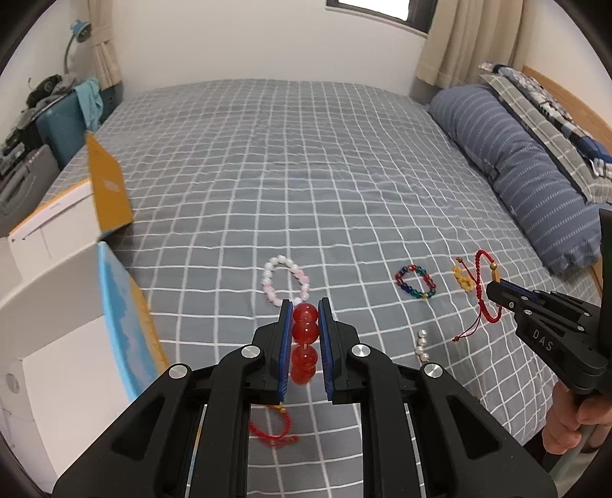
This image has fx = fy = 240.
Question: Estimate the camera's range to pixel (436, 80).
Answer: 0.736 meters

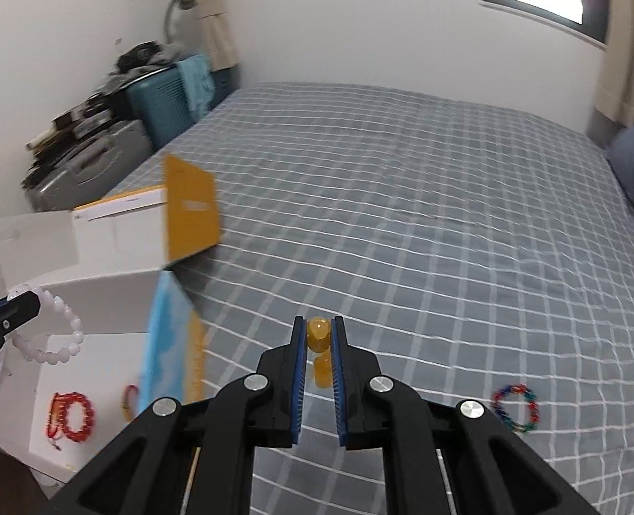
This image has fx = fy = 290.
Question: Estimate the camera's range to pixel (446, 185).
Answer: 0.572 meters

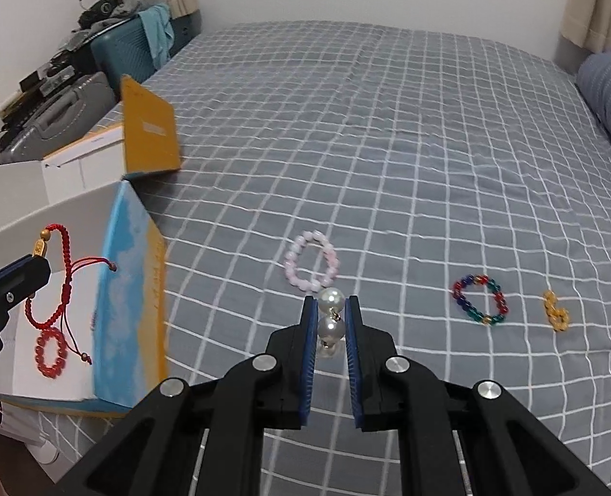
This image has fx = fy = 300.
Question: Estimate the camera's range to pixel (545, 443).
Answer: 0.038 meters

